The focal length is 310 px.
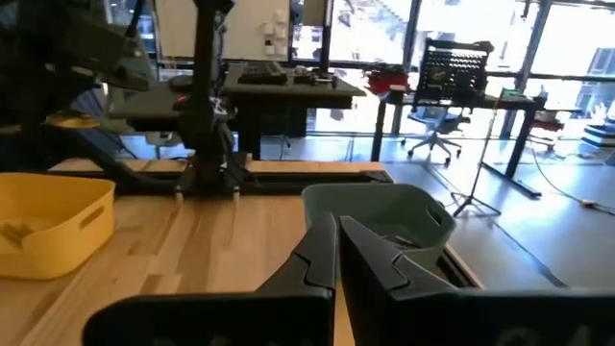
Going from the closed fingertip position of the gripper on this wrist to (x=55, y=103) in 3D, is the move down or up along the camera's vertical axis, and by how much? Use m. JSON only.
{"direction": "up", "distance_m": 0.088}

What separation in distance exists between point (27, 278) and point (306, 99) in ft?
2.53

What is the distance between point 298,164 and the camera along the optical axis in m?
0.76

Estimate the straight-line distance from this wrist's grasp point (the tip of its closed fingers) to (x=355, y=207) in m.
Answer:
0.42

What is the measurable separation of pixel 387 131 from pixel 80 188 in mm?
3474

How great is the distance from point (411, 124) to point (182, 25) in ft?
8.49

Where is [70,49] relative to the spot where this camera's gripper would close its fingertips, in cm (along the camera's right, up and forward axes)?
(-23.3, 13.1, 17.2)

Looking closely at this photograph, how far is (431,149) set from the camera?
3441 millimetres

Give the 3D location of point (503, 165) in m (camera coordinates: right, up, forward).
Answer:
(1.932, 0.074, 3.154)

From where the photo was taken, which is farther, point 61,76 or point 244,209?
point 244,209

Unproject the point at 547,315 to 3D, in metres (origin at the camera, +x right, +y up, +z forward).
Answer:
(0.027, -0.017, 0.036)

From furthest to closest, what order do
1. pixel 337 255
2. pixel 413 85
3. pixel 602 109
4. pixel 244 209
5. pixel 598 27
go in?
pixel 602 109
pixel 598 27
pixel 413 85
pixel 244 209
pixel 337 255

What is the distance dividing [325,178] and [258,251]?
0.907 feet

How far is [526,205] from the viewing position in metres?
2.52

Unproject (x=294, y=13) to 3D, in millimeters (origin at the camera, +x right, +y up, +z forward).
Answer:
(-177, 1469, 2860)

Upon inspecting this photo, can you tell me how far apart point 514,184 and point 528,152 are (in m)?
0.99

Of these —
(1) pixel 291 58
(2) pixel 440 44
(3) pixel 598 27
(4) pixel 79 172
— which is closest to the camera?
(4) pixel 79 172

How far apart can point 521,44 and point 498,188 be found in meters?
1.78

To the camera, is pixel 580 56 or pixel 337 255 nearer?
pixel 337 255

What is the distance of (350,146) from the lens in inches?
130.41

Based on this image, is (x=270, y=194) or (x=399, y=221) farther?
(x=270, y=194)

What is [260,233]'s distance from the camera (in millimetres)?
510

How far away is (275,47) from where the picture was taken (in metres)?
2.94

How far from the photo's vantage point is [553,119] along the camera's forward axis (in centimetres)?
346.7

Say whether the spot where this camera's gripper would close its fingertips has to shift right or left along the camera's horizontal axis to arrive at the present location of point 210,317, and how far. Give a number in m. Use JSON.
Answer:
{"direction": "left", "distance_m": 0.022}

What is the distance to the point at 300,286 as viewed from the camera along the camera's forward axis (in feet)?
0.19

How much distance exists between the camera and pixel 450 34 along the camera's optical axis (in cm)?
328.4
